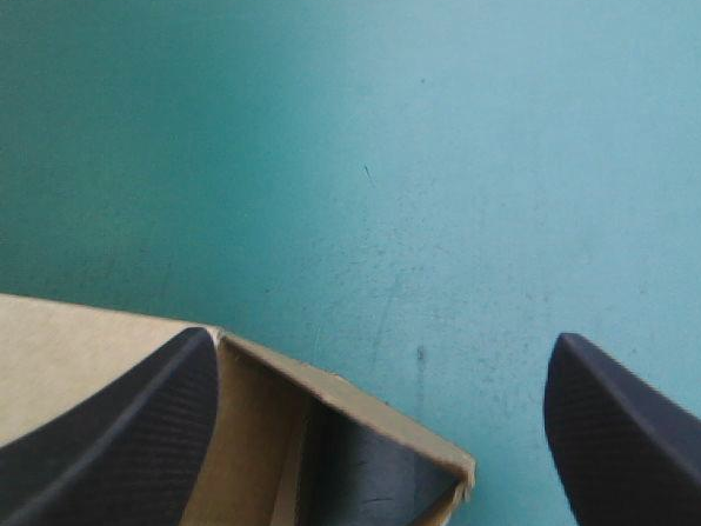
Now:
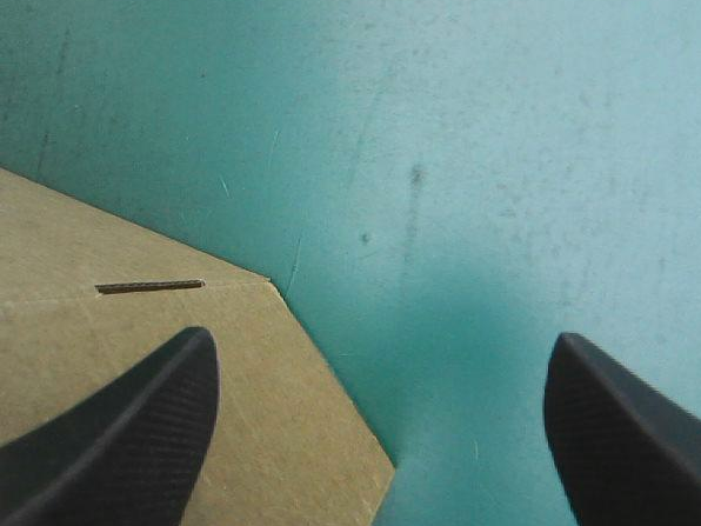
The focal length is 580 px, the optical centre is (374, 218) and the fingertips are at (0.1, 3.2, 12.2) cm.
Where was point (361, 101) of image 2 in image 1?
[378, 303]
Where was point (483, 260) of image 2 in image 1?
[474, 417]
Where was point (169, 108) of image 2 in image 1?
[243, 315]
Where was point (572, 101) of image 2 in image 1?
[521, 298]
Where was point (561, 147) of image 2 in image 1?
[518, 330]
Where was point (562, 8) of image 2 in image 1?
[508, 237]
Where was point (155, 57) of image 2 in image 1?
[233, 279]
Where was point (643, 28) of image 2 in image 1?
[562, 248]
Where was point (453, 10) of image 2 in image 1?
[436, 240]
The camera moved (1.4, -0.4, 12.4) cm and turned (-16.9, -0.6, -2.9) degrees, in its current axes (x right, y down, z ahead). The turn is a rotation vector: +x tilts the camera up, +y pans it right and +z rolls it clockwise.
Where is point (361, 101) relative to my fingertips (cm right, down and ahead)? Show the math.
Match in image 1: (378, 303)
Lens distortion: small
With the camera's turn undone = (378, 303) rotated by (16.9, 0.6, 2.9) degrees = (384, 131)
Parallax in y = 131 − 101 = 30 px
Pixels from centre = 131 − 218 = -87 px
Depth = (focal length × move down − pixels from centre × move ahead) / parallax = (580 × (-0.4) − (-87) × 12.4) / 30 = (-232 − (-1078.8)) / 30 = 846.8 / 30 = 28.2 cm
Right of the camera = (x − centre x) × depth / focal length = (361 − 374) × 28.2 / 580 = -0.6 cm
Down from the camera = (y − centre y) × depth / focal length = (101 − 218) × 28.2 / 580 = -5.7 cm
From the fingertips = (right, down, depth) − fingertips = (-0.6, -5.7, 28.2) − (0.1, 3.2, 12.2) = (-0.7, -8.9, 16.0) cm
Would closing now pinch that exact spot? no
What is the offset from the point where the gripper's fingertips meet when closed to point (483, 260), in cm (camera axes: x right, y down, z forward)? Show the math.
Match in image 1: (474, 417)
Lens distortion: small, but the point shifts too little to triangulate reliably
Depth by eye ≈ 26.4 cm
Right of the camera = (x − centre x) × depth / focal length = (483 − 374) × 26.4 / 580 = 5.0 cm
Down from the camera = (y − centre y) × depth / focal length = (260 − 218) × 26.4 / 580 = 1.9 cm
From the fingertips = (right, down, depth) − fingertips = (5.0, 1.9, 26.4) − (0.1, 3.2, 12.2) = (4.9, -1.3, 14.2) cm
Would closing now pinch that exact spot? no
